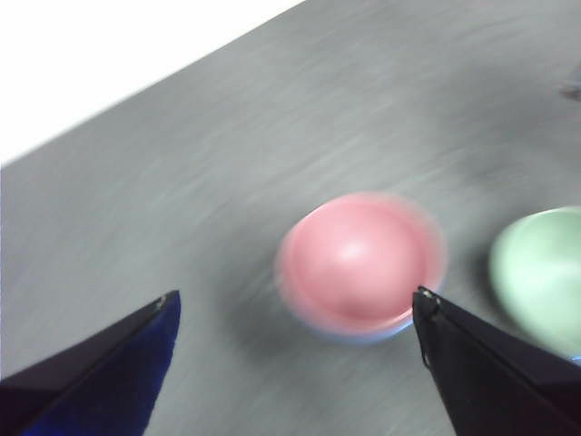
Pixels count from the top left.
Along the approach direction, how far is the green bowl at (536, 254) past the fingertips?
About 304 millimeters.
how far the round muted pinkish-red bowl at (354, 261) from gripper fingers
About 358 millimeters.
Work out how far left or right the green bowl at (536, 254) is from the claw.
Right: 266 millimeters.
